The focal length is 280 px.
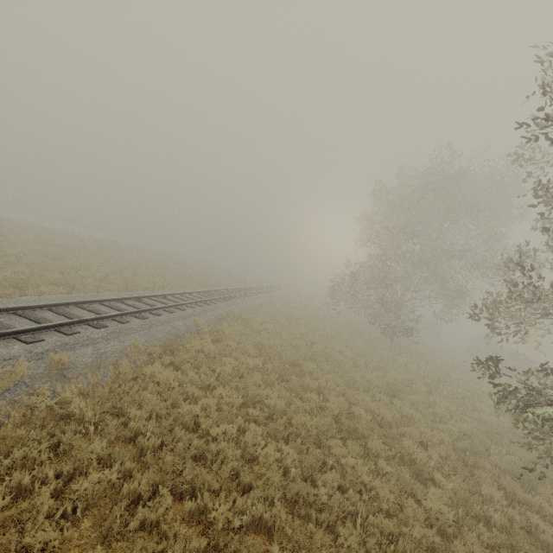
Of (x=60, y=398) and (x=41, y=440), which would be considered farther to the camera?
(x=60, y=398)

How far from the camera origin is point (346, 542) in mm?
4465

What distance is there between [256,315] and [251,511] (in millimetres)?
15291

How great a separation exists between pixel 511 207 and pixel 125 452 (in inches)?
1232

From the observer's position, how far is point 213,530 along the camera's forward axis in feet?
14.6

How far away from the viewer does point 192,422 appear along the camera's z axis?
20.8 feet

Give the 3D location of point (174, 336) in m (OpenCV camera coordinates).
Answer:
(-4.06, 2.38, 10.97)

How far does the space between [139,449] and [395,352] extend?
21177mm

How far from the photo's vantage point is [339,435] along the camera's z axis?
7875 mm

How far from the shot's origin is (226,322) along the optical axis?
16125 mm

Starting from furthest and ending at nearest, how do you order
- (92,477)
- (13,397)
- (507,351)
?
(507,351) → (13,397) → (92,477)

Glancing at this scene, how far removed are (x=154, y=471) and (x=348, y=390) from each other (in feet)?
26.8

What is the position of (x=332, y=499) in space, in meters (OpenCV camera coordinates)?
(1.06, 4.23, 5.24)

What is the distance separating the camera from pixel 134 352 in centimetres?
861

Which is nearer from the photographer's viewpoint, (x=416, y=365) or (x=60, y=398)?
(x=60, y=398)

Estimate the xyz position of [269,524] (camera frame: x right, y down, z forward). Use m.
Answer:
(-0.12, 4.09, 4.57)

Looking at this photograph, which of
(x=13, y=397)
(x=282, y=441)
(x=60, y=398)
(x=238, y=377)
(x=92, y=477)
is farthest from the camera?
(x=238, y=377)

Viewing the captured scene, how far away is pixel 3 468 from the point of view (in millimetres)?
4148

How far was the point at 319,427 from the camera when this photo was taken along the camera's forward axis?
7.57 metres

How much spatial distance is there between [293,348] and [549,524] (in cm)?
995

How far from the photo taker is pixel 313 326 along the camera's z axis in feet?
73.0

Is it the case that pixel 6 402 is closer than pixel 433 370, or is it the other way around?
pixel 6 402

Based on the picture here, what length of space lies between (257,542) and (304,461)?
1.87m
